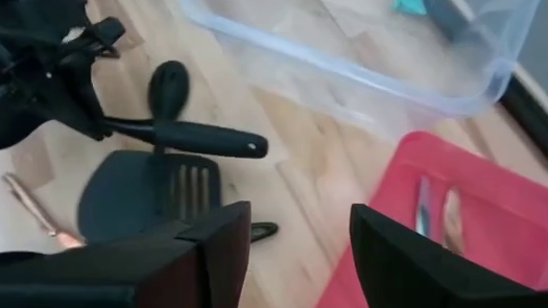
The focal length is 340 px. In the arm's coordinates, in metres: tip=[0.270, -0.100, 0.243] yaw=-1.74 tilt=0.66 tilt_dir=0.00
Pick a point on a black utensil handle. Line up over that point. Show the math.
Black utensil handle: at (204, 137)
Where the gripper would land: (309, 247)
Gap right in the picture ≈ -0.091 m
Gap up in the picture ≈ 0.093 m
Picture right, in the arm's axes = (cos(yaw), sin(yaw)) = (cos(-1.74), sin(-1.74)) = (-0.168, -0.986)
Picture up, in the arm's axes = (-sin(yaw), cos(yaw)) = (0.986, -0.168)
Move = gap right · picture right + gap up · picture up = -0.091 · (-0.168, -0.986) + 0.093 · (0.986, -0.168) = (0.107, 0.074) m
New position = tip + move = (0.270, -0.100) + (0.107, 0.074) = (0.377, -0.026) m
Distance to move = √(0.107² + 0.074²) = 0.130 m
Lined up before moving (within 0.02 m)? 0.130 ≥ 0.02, so no
